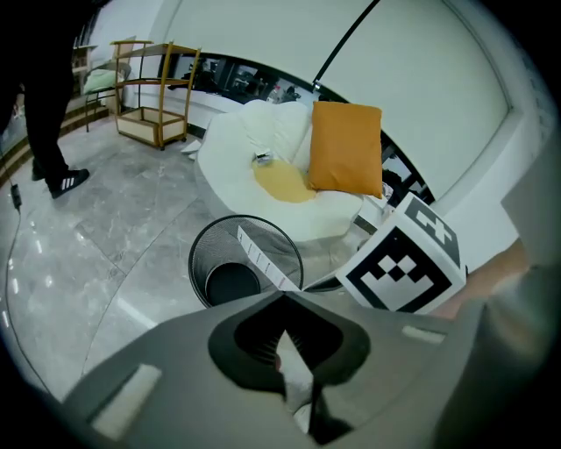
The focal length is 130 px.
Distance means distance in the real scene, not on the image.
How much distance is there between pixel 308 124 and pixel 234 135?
42.6cm

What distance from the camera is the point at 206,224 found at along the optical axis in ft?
1.74

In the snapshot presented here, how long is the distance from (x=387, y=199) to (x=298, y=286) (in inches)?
47.19

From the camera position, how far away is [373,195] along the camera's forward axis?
586 millimetres

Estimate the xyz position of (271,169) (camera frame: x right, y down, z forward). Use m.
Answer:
(-0.055, -0.268, 0.605)

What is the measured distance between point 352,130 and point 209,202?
29.12 inches

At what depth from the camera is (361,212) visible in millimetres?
1141

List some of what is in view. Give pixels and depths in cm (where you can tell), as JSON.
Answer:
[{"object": "white beanbag seat", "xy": [273, 216], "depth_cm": 50.5}, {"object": "strip", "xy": [262, 259], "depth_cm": 25.3}, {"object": "orange cushion", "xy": [346, 150], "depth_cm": 54.3}, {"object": "bin", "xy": [244, 262], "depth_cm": 51.2}, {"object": "crumpled white paper scrap", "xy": [296, 373]}]

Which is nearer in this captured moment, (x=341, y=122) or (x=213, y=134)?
(x=213, y=134)

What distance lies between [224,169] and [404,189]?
4.734ft

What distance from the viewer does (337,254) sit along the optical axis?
2.697 ft

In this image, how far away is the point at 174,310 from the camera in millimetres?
296

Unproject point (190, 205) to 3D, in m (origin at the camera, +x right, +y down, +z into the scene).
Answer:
(-0.434, -0.094, 0.546)

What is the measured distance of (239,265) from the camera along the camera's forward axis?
485mm

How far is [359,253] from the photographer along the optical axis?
0.08m

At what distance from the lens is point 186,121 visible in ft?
2.33

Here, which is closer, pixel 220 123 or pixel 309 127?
pixel 220 123

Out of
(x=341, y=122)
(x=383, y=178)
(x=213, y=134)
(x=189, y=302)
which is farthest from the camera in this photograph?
(x=383, y=178)
